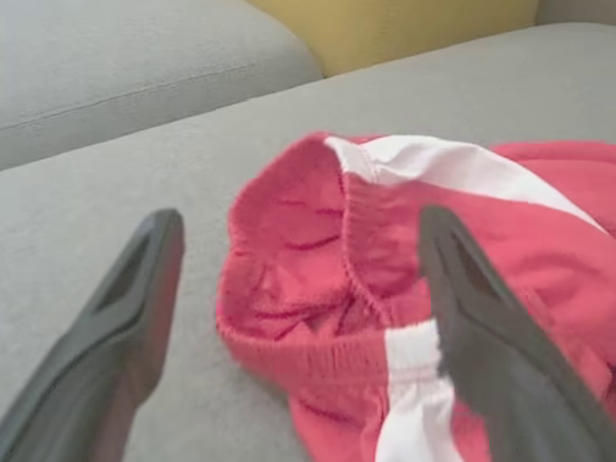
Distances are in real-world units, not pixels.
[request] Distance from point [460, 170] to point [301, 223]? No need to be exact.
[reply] about 7 centimeters
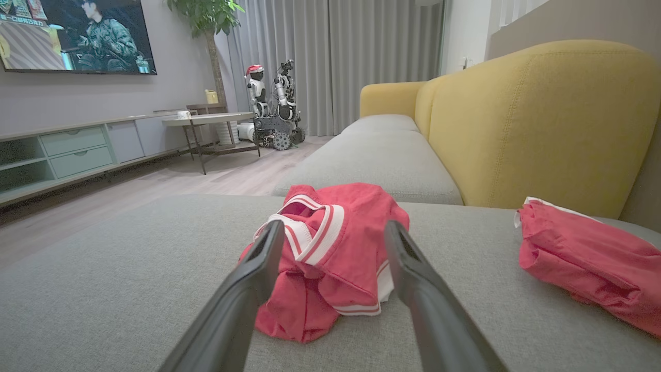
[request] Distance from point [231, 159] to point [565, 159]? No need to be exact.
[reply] about 265 centimeters
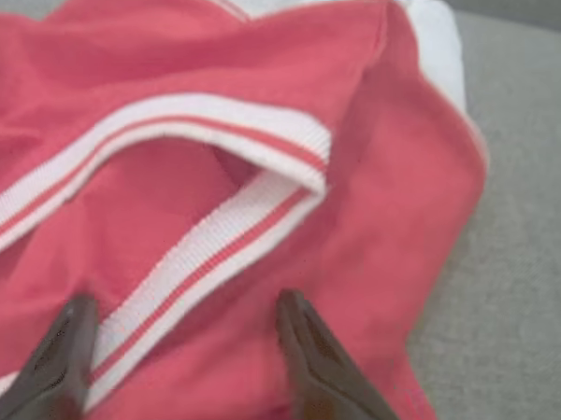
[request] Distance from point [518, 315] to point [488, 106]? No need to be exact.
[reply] about 8 centimeters
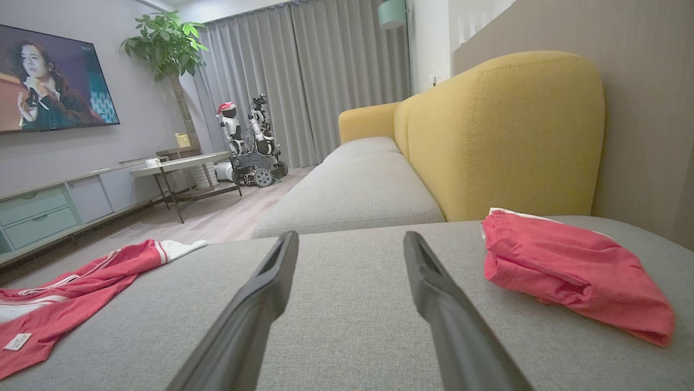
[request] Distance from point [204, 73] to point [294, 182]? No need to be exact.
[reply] about 227 centimeters
